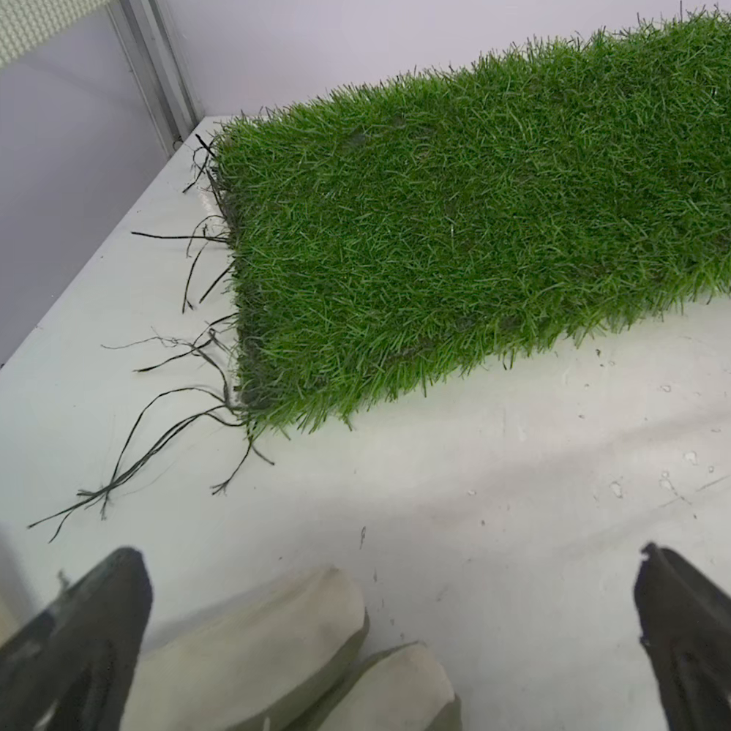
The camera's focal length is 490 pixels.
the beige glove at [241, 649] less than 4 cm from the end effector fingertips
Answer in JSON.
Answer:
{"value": false}
